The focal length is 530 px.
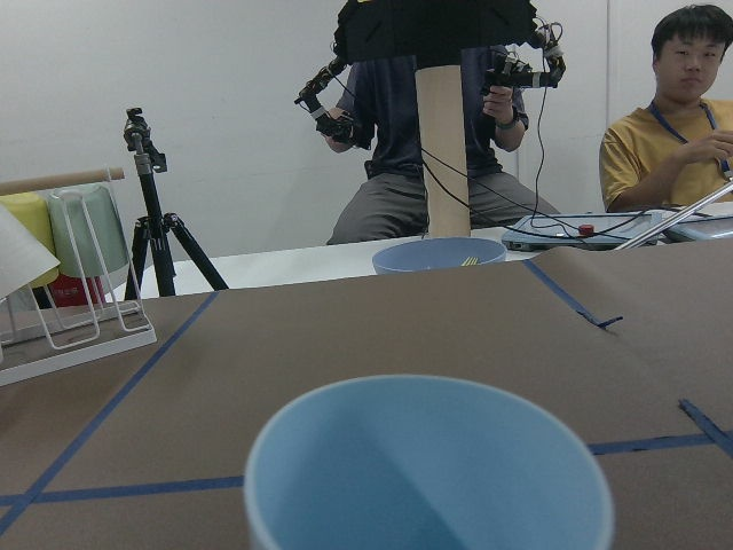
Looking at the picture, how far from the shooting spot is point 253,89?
94.62 inches

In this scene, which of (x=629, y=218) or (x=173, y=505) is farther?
(x=629, y=218)

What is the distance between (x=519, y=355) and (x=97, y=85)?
251.9 cm

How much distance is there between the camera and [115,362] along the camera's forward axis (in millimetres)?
503

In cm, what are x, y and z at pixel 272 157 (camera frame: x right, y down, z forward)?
(-44.5, -56.4, 249.2)

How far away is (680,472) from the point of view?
10.84 inches

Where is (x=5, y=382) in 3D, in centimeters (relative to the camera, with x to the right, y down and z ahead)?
(-32.7, 9.4, 48.0)

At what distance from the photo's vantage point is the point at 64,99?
2.37m

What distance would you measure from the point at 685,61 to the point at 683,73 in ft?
0.11

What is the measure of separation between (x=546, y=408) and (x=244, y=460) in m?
0.20

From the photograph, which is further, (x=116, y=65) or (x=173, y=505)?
(x=116, y=65)

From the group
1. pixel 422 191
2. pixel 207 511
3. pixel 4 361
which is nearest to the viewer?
pixel 207 511

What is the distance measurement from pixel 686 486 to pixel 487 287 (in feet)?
1.13

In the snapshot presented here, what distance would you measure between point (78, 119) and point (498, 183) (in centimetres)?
193.8

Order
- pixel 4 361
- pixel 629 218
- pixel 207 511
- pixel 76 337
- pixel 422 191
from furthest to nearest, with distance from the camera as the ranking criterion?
1. pixel 422 191
2. pixel 629 218
3. pixel 76 337
4. pixel 4 361
5. pixel 207 511

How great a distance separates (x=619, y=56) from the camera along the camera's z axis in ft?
7.98

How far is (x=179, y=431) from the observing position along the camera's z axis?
372 mm

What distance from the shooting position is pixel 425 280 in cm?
64.5

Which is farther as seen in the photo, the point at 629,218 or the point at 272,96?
the point at 272,96

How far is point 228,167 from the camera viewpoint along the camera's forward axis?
249.5 centimetres

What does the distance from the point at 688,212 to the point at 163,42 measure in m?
2.19

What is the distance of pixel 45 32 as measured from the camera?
2295 mm

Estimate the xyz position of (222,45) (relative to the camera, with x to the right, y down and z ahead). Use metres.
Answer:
(-0.636, -1.026, 2.345)
